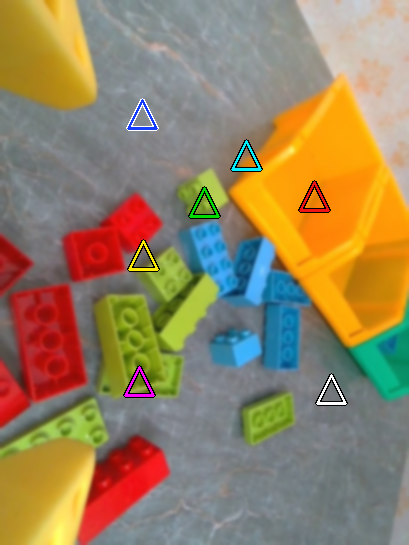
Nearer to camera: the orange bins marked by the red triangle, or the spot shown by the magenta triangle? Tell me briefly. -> The closer one is the spot shown by the magenta triangle.
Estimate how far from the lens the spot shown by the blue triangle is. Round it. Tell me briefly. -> Approximately 11 inches.
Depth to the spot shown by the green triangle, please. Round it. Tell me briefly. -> 11 inches, roughly.
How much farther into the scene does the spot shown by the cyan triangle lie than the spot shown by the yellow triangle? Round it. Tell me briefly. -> It's 4 inches deeper.
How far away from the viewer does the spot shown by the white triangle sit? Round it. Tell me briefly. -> 16 inches.
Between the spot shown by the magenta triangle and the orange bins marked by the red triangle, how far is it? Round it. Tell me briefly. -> Straight line: 13 inches.
